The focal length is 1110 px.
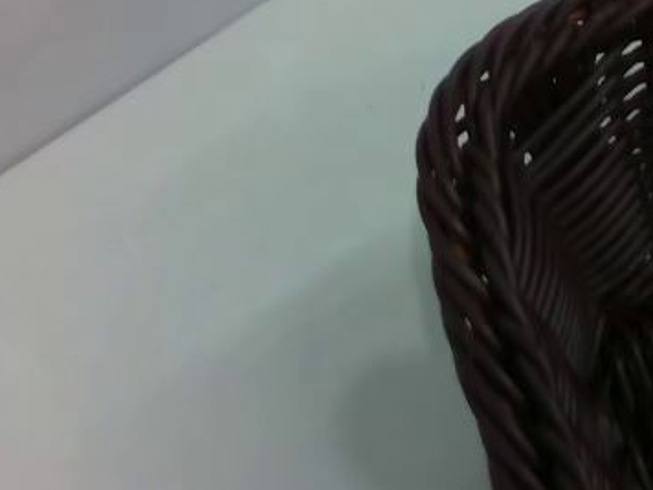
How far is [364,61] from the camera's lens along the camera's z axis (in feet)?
1.232

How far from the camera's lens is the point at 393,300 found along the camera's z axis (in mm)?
337

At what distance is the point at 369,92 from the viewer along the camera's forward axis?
370 mm

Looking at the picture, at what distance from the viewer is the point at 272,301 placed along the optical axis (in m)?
0.347

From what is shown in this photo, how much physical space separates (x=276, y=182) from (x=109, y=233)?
0.058 metres

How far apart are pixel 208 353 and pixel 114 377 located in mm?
30

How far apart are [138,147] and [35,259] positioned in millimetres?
50

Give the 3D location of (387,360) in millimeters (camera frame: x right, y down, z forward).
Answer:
(18, 34, 329)

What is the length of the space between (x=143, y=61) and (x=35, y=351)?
4.07 inches

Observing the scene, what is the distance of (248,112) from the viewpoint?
0.379m

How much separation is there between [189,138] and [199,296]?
0.059 m

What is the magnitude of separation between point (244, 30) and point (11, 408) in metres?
0.148

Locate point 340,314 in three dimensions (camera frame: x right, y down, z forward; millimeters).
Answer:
(4, 21, 339)

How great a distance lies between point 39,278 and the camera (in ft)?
1.222

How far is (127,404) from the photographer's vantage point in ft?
1.128

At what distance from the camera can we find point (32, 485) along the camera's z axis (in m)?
0.340

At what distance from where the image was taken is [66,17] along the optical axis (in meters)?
0.353

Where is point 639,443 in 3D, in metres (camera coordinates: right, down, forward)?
(0.087, 0.055, 0.307)

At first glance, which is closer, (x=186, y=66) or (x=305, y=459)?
(x=305, y=459)
